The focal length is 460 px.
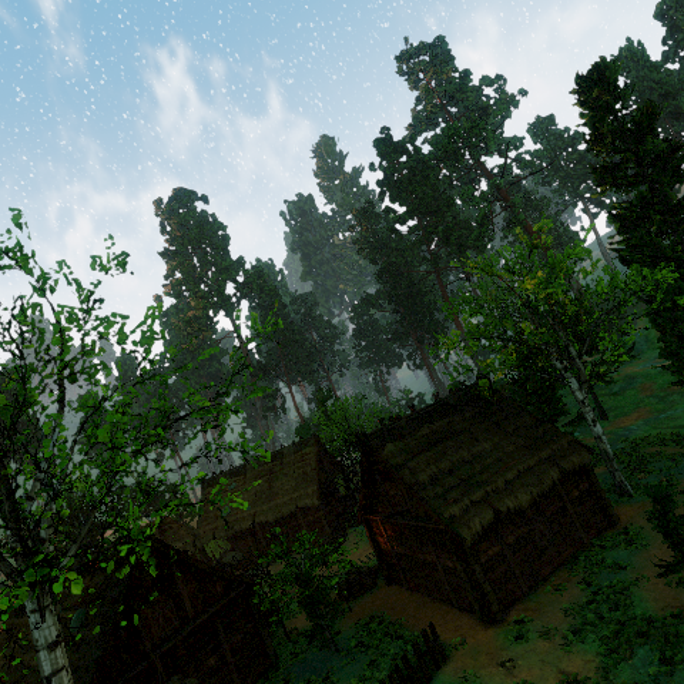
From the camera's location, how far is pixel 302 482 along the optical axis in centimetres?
3878

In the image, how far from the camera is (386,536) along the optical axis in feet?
77.4

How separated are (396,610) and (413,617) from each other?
142cm

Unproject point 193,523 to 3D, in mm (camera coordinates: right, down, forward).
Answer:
(-22912, 27536, 69238)

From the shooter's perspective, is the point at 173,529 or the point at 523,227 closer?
the point at 173,529

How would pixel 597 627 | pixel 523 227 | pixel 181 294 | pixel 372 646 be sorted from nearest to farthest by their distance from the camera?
pixel 597 627 → pixel 372 646 → pixel 523 227 → pixel 181 294

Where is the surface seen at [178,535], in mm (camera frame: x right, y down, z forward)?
(-14335, 16731, 39535)

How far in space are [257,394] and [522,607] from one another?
1358 centimetres

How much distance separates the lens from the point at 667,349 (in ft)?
76.2

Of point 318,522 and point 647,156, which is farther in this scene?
point 318,522

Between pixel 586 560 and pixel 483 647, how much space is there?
5.95 meters

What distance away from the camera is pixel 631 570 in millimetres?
17826

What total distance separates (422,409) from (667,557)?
10.9 metres

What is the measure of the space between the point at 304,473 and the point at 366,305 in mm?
40742

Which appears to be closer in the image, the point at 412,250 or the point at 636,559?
the point at 636,559

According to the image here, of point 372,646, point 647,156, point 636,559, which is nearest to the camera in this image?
point 636,559

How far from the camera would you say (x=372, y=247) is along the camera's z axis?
2949 inches

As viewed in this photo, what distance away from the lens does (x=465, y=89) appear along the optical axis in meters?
67.4

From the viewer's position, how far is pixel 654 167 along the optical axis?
30217 millimetres

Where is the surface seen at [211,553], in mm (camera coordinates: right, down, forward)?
(-11444, 18267, 39608)

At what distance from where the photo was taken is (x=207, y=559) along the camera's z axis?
1558 inches

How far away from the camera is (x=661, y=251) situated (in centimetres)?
2796

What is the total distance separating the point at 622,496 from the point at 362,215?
195ft
